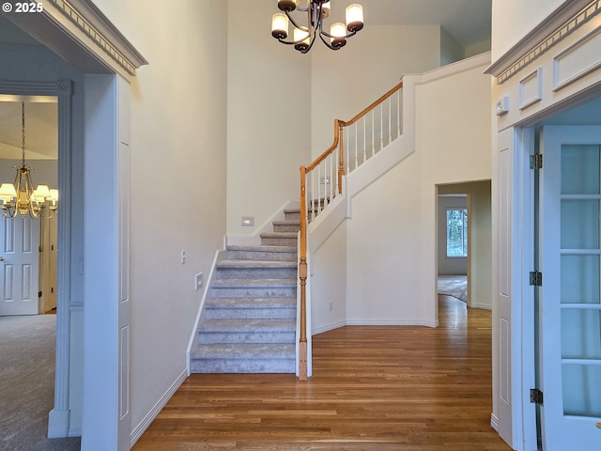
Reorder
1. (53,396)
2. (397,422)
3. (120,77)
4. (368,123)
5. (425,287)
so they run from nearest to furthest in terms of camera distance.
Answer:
(120,77)
(397,422)
(53,396)
(425,287)
(368,123)

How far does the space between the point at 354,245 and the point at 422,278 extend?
3.56 ft

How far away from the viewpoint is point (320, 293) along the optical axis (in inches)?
171

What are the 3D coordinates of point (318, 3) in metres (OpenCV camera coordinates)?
(0.15, -1.88, 2.73)

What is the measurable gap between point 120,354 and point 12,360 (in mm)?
2778

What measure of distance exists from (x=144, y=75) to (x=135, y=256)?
1.20 meters

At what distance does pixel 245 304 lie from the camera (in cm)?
356

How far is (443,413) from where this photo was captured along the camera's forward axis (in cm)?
242

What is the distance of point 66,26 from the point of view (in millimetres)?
1366

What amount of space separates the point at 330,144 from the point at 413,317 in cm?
314

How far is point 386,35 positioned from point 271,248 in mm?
4438

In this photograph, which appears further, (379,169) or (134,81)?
(379,169)

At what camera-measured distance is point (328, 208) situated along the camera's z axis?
176 inches

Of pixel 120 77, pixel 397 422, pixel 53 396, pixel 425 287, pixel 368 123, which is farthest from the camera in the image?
pixel 368 123

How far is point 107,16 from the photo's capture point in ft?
5.32

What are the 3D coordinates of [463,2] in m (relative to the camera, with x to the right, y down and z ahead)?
(2.68, -3.67, 5.30)

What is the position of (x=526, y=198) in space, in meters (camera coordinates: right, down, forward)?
(1.42, -0.17, 2.03)

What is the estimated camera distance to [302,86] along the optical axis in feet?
18.2

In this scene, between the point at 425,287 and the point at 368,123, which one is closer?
the point at 425,287

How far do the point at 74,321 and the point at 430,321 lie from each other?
425 cm

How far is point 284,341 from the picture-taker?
3344mm

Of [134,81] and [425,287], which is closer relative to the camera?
[134,81]

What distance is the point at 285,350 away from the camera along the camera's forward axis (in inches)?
125
